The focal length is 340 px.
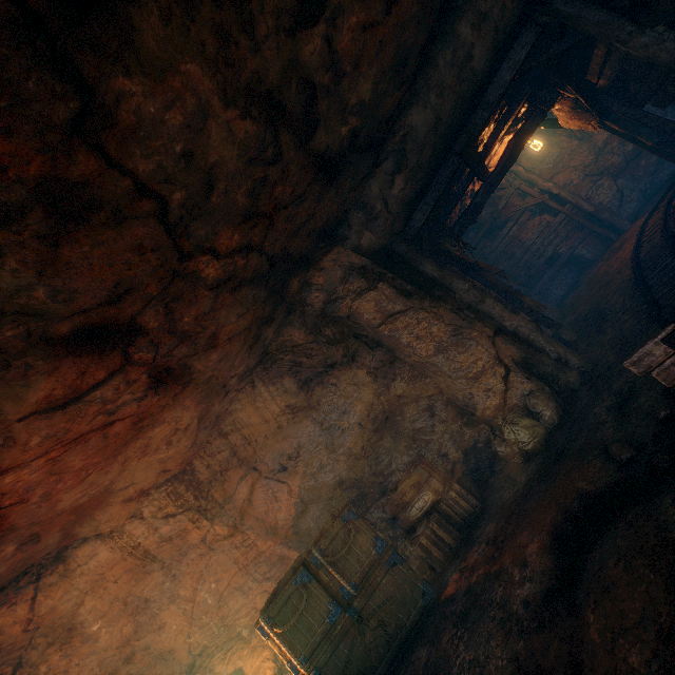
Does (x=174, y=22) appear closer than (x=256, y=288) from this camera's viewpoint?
Yes

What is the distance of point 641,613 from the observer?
221cm

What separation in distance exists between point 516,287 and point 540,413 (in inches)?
363

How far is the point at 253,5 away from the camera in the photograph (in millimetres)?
2715

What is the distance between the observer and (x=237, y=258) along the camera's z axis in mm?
4363

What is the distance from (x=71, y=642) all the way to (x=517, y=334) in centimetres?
982

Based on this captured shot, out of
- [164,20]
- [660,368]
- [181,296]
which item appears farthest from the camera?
[181,296]

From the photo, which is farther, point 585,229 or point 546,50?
point 585,229

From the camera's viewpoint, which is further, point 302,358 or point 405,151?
point 302,358

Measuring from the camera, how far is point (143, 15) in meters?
2.17

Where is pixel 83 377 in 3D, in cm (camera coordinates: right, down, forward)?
(-274, 43, 364)

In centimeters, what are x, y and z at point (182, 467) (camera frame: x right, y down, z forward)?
(-327, 275, 713)

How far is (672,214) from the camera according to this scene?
795 centimetres

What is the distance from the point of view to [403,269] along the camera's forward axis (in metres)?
7.34

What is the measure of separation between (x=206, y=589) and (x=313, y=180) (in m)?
8.71

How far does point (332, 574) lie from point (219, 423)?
3.97 metres

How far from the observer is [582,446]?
4242mm

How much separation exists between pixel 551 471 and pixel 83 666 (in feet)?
28.5

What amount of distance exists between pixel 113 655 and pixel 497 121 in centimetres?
1356

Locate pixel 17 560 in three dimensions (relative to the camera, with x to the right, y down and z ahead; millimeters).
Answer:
(-5013, 3493, 5285)

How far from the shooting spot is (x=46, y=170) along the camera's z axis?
2.16 metres

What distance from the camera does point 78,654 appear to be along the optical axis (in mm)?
6098

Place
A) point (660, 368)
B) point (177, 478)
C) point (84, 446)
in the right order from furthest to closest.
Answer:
point (177, 478) > point (84, 446) > point (660, 368)
